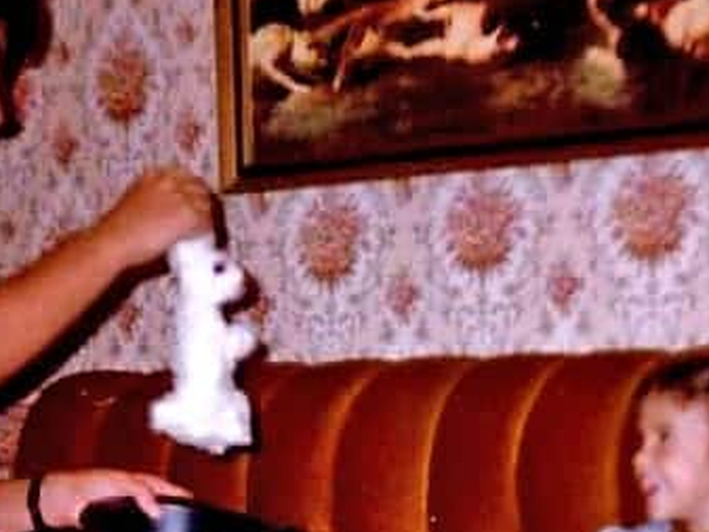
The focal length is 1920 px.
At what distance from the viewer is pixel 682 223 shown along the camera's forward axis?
3092mm

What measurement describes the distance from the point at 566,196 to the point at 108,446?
0.91 meters

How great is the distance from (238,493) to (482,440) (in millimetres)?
487

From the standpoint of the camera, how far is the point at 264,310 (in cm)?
356

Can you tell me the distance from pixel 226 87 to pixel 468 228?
595mm

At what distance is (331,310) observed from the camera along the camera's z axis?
3.48 meters

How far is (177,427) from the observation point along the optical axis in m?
2.64

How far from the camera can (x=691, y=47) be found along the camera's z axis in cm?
308

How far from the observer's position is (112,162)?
383 cm

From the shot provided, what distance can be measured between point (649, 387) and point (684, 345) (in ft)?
1.05

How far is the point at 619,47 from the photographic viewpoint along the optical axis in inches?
124

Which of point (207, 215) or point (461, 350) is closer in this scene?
point (207, 215)

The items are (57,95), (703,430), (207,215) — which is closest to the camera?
(207,215)

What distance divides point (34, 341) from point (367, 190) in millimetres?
1497

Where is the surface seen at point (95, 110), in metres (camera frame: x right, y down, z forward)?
(-0.52, -0.31, 3.87)

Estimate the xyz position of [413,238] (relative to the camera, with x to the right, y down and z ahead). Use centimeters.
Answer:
(10, -5, 339)

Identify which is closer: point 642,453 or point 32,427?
point 642,453

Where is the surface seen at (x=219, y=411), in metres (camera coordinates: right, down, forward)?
(-0.18, 0.20, 2.62)

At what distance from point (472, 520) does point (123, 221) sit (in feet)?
3.41

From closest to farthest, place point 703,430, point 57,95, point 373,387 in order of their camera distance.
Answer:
point 703,430, point 373,387, point 57,95

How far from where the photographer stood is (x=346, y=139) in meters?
3.47

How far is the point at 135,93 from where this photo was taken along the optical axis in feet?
12.5

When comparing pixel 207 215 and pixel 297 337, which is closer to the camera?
pixel 207 215
